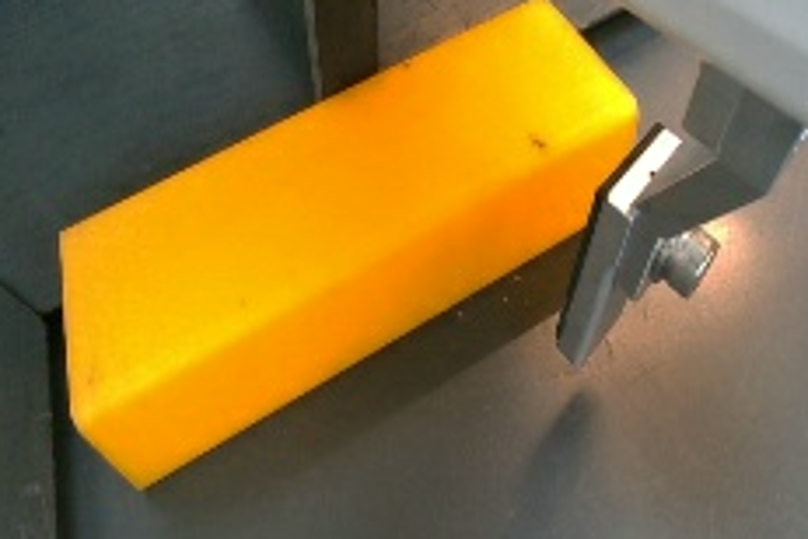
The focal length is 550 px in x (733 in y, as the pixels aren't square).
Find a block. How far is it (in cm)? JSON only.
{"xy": [204, 302], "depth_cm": 12.8}
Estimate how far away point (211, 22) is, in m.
0.165
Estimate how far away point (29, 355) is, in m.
0.150
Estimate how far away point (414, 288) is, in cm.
14.5
